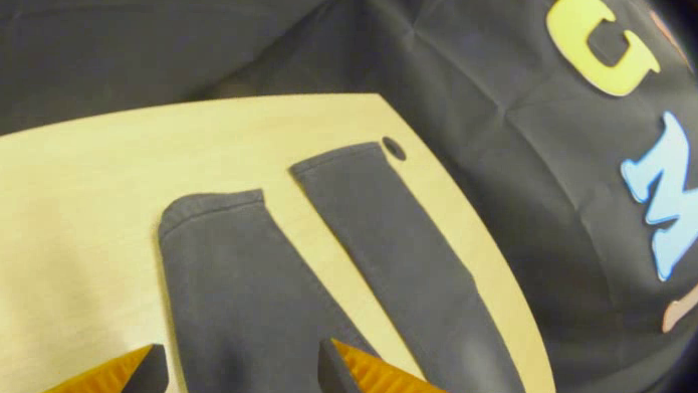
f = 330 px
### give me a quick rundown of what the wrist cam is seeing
A dark grey garment that looks like trousers is laid out on a pale wooden surface, with its two legs spread apart. Black fabric fills the background, with colourful letter shapes on it at the right. The gripper's tips poke in at the bottom edge.

### Which has more distance from the camera: the spot at pixel (4, 35) or the spot at pixel (272, 70)?
the spot at pixel (272, 70)

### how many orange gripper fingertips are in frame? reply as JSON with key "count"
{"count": 2}

### Tell me how far it is between the wooden table at pixel (35, 225) and the dark jeans at pixel (247, 326). (in centimetres) No need to be exact. Say it as you would aloud.
twenty-one centimetres

### Give me the range from the camera to the wooden table at pixel (35, 225). (in centimetres) No need to be exact. Say it as you would aloud.
sixteen centimetres

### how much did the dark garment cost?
Can't tell from a photo.

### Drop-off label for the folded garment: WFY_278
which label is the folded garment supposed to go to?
The folded garment should go to WFY_278.

